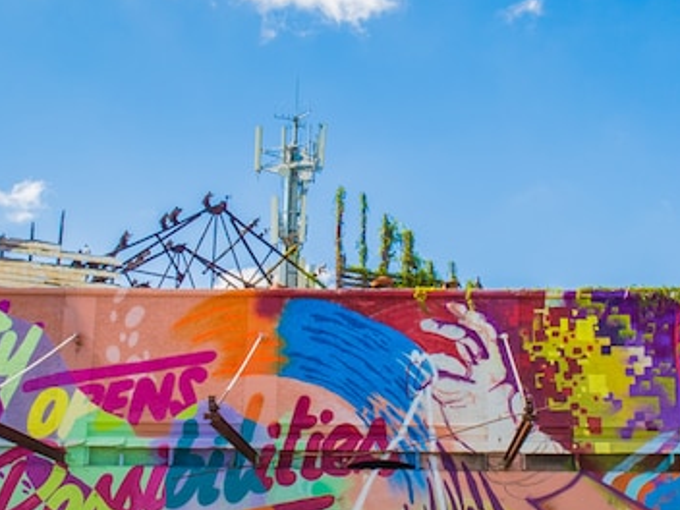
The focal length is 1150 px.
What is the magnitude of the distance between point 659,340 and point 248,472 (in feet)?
20.3

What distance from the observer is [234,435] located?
15428 millimetres

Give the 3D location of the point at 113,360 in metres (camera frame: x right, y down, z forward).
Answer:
(-3.28, 1.53, 16.88)

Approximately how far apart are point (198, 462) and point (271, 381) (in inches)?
60.2

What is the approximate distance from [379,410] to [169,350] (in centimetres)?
318

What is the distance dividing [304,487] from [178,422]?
6.63 ft

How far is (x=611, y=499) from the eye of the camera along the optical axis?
621 inches

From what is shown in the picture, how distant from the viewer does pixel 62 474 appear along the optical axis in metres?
16.4

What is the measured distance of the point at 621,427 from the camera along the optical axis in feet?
52.8

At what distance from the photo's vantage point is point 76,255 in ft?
105

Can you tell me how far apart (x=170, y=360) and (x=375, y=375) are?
2.97m

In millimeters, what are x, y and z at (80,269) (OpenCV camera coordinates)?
(-6664, 386, 30016)

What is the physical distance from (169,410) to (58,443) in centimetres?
163

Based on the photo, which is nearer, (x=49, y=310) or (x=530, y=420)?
(x=530, y=420)

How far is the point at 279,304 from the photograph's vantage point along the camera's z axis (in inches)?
664

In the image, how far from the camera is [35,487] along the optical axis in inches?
645

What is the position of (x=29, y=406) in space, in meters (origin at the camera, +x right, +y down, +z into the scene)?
(-4.45, 2.19, 16.79)

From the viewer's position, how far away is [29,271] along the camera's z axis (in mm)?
30633

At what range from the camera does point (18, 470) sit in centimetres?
1646
